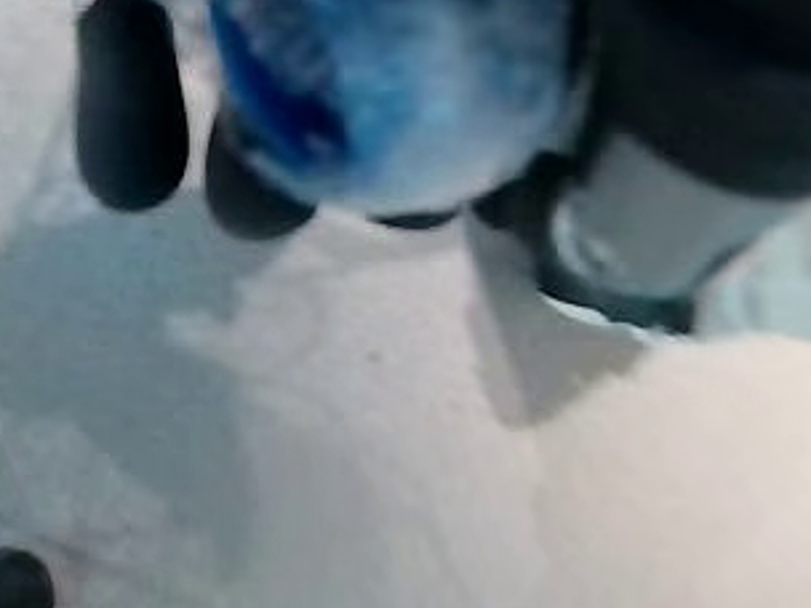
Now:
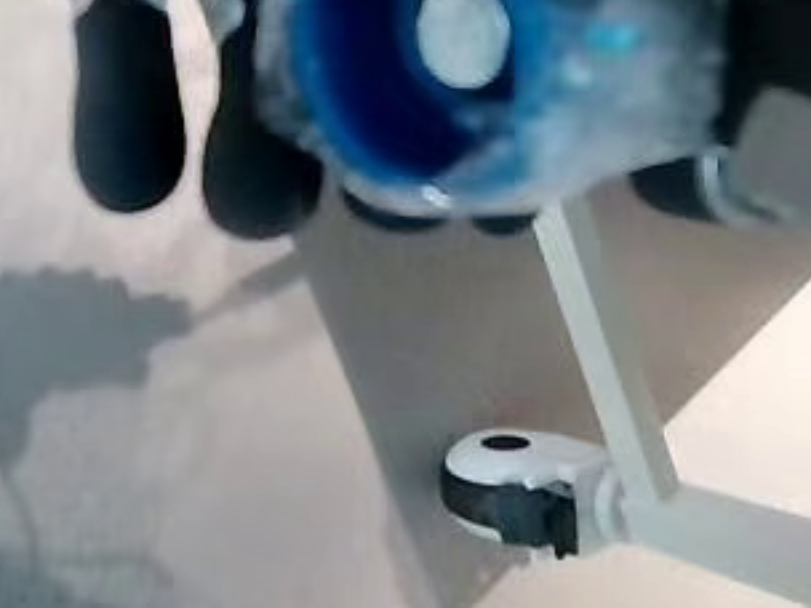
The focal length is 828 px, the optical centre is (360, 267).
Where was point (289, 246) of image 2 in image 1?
out of view
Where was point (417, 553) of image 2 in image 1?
[506, 337]
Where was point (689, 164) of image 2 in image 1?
on the gripper
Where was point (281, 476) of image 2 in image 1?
[353, 226]
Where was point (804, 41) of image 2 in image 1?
on the gripper
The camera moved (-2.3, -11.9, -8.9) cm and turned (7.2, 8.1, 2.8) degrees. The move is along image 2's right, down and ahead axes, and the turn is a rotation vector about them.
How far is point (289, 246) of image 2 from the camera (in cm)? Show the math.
Same point in image 1: out of view, so can't triangulate
Depth ≈ 65.9 cm
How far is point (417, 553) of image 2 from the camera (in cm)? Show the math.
Same point in image 1: (506, 337)
Lens distortion: small
Without the rotation = (506, 337) rotated by (-7.2, -8.1, -2.8) degrees = (395, 437)
Parallax in y = 437 - 553 = -116 px
Pixels from centre = 437 - 267 = 170 px
Depth = (focal length * move down - pixels from centre * move ahead) / parallax = (828 * (-11.9) - 170 * (-8.9)) / (-116) = (-9853.2 - (-1513)) / (-116) = -8340.2 / (-116) = 71.9 cm
